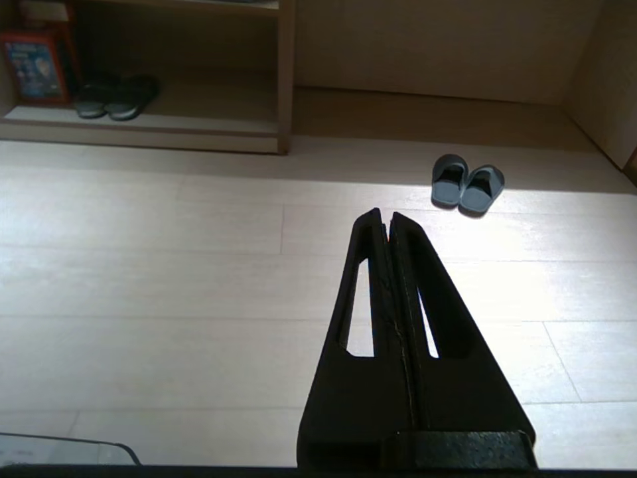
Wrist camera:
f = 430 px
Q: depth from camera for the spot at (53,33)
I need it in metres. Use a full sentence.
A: The spot at (53,33) lies at roughly 1.295 m from the camera.
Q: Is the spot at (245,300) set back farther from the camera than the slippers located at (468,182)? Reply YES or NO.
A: NO.
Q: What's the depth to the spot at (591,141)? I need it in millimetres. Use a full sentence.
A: The estimated depth of the spot at (591,141) from the camera is 1600 mm.
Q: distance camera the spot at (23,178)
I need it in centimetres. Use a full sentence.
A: From the lens, the spot at (23,178) is about 121.4 cm away.
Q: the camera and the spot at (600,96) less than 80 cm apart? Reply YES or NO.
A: NO.
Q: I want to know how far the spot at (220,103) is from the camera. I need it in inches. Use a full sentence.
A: The z-distance from the camera to the spot at (220,103) is 57.1 in.
